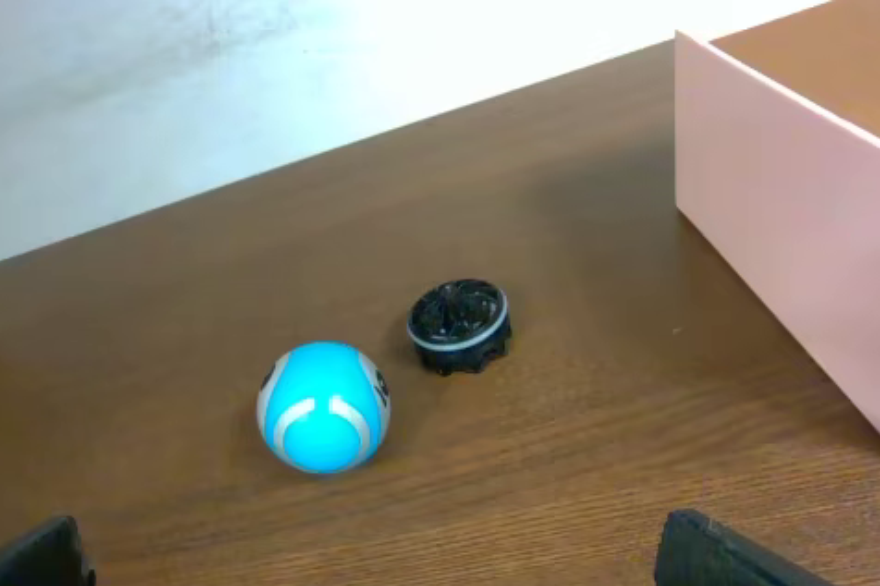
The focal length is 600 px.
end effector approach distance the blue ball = 14.1 centimeters
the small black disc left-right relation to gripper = right
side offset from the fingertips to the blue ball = left by 2.2 centimeters
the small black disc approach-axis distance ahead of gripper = 20.5 centimeters
